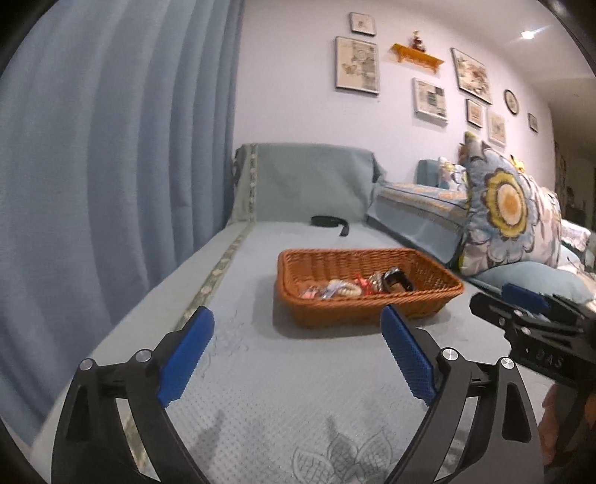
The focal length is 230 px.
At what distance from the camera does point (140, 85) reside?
33.4 cm

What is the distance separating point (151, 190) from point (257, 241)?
15.14 inches

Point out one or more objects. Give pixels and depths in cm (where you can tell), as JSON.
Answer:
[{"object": "black watch", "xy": [398, 280], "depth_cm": 36.0}, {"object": "brown wicker basket", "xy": [417, 275], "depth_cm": 40.9}, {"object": "black strap", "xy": [330, 222], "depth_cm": 111.0}, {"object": "cream bead bracelet", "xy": [348, 290]}, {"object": "blue curtain", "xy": [111, 167], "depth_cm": 33.1}]

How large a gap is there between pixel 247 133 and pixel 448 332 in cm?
139.9

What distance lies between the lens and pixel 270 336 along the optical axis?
28.5 cm

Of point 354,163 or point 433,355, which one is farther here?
point 354,163

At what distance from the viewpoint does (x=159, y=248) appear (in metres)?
0.574

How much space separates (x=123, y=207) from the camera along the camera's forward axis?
1.247 feet

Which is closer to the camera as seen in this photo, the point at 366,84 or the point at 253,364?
the point at 253,364

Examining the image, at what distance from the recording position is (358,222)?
121.2cm

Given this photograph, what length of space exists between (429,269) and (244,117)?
1.337 m

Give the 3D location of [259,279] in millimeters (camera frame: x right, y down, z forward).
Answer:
(-78, 66, 460)

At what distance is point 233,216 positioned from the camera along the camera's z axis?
1173mm

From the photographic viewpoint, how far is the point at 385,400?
0.179 meters

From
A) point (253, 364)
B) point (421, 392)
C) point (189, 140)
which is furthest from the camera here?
point (189, 140)

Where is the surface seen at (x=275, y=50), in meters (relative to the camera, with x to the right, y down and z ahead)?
(-0.149, -1.312, 1.104)

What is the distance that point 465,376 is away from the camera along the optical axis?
0.053 meters

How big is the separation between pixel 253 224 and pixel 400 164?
3.451 feet
